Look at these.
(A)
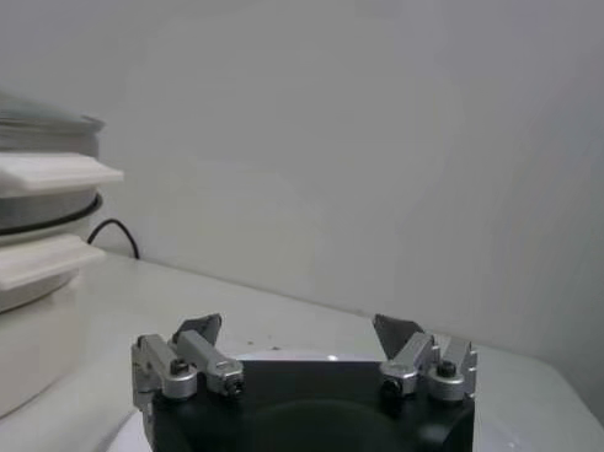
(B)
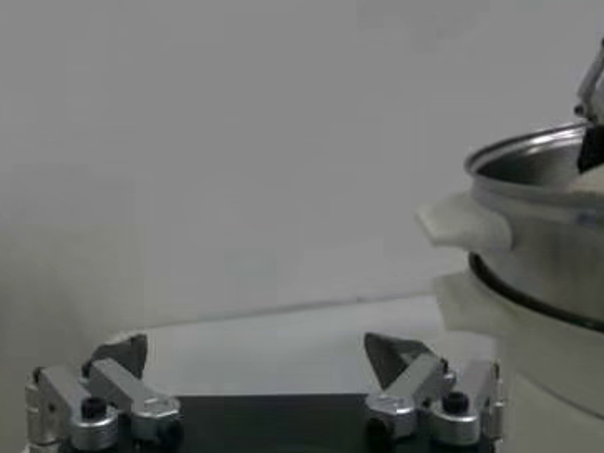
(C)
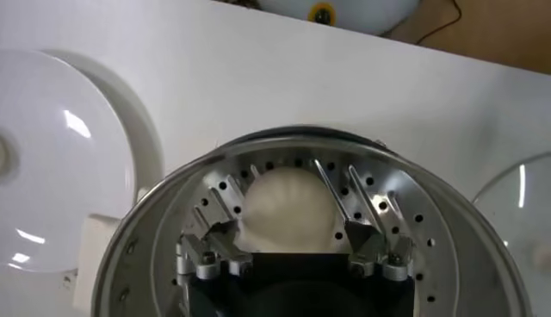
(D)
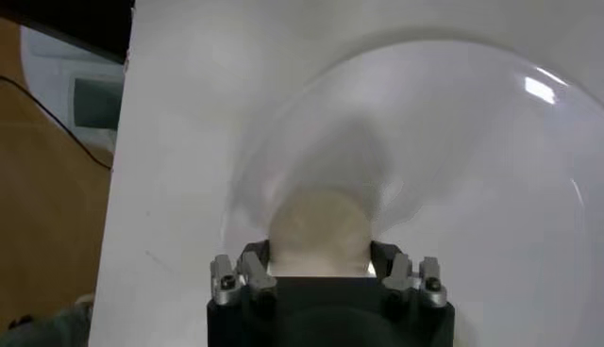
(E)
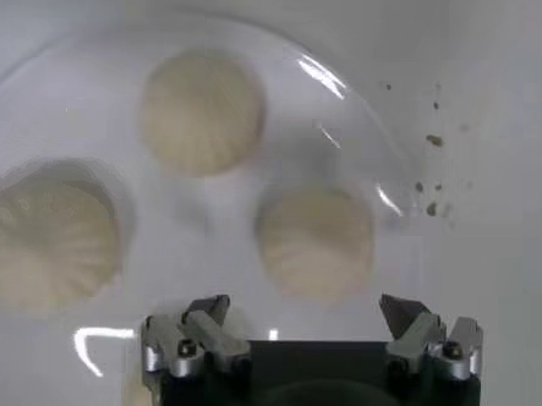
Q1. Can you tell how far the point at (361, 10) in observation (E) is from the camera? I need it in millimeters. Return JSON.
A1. {"result_mm": 318}

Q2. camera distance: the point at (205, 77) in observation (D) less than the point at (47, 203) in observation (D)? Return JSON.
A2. {"result": true}

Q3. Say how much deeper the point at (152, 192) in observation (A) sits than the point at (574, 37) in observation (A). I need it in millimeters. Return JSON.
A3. {"result_mm": 148}

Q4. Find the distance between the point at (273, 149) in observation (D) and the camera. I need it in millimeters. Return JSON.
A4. {"result_mm": 239}

